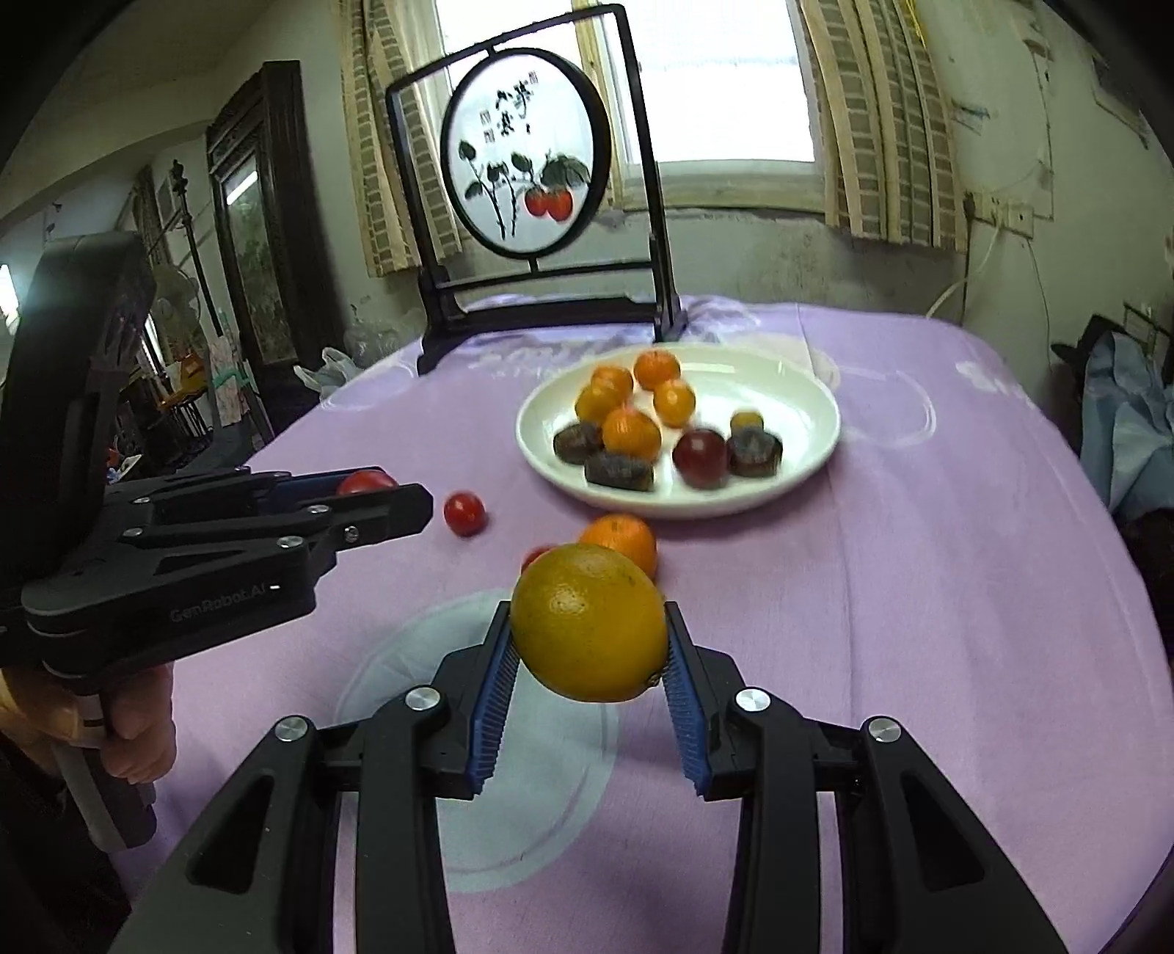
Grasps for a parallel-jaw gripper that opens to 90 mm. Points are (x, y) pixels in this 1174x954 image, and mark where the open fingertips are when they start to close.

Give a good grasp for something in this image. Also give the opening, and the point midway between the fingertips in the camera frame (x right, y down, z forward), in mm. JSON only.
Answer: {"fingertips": [[666, 461], [738, 487]], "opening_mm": 58, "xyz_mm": [75, -18, 299]}

